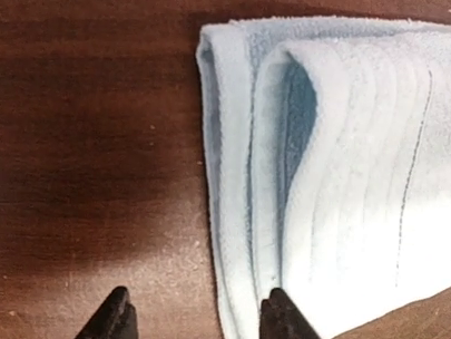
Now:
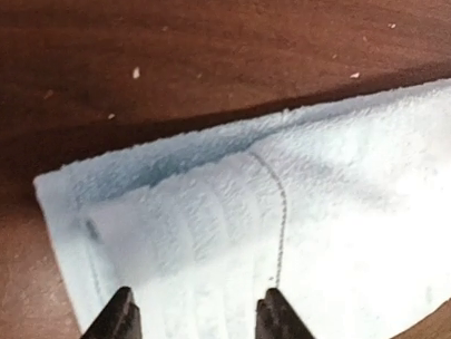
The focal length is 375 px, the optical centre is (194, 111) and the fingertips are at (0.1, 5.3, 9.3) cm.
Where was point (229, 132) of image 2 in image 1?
[373, 23]
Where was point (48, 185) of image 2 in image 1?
[221, 33]
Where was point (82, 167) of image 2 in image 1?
[253, 24]
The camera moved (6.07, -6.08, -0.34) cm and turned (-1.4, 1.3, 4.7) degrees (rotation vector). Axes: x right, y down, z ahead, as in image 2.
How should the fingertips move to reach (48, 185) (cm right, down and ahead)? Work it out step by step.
Match in image 1: (221, 33)
Lens distortion: large, but it has little effect on this depth
With the camera's turn undone = (221, 33) rotated by (1.4, -1.3, -4.7) degrees = (206, 22)
Disparity in y = 22 − 185 = -163 px
Pixels from centre = 22 − 111 = -89 px
Depth = (focal length × move down − pixels from centre × move ahead) ÷ disparity = (375 × (-6.08) − (-89) × (-0.34)) ÷ (-163) = (-2280 − 30.26) ÷ (-163) = -2310.26 ÷ (-163) = 14.2 cm
Right of the camera ≈ -5.9 cm
Down from the camera ≈ 3.0 cm
From the fingertips = (right, down, depth) − fingertips = (-5.9, 3.0, 14.2) − (0.1, 5.3, 9.3) = (-6.0, -2.3, 4.9) cm
If I closed now, would that point be between the fingertips? no
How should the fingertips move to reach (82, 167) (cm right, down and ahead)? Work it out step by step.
Match in image 1: (253, 24)
Lens distortion: small
With the camera's turn undone = (253, 24) rotated by (1.4, -1.3, -4.7) degrees = (237, 10)
Disparity in y = 10 − 167 = -157 px
Pixels from centre = 10 − 111 = -101 px
Depth = (focal length × move down − pixels from centre × move ahead) ÷ disparity = (375 × (-6.08) − (-101) × (-0.34)) ÷ (-157) = (-2280 − 34.34) ÷ (-157) = -2314.34 ÷ (-157) = 14.7 cm
Right of the camera ≈ -4.5 cm
Down from the camera ≈ 2.3 cm
From the fingertips = (right, down, depth) − fingertips = (-4.5, 2.3, 14.7) − (0.1, 5.3, 9.3) = (-4.6, -3.0, 5.4) cm
If I closed now, would that point be between the fingertips? no
